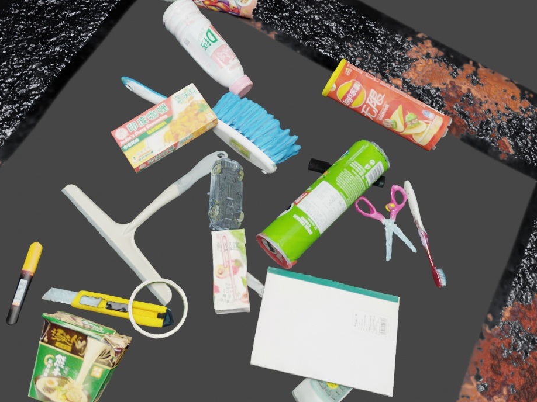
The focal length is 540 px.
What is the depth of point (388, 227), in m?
0.882
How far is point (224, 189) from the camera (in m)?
0.838
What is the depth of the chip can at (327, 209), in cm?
84.4
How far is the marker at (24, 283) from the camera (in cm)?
78.8
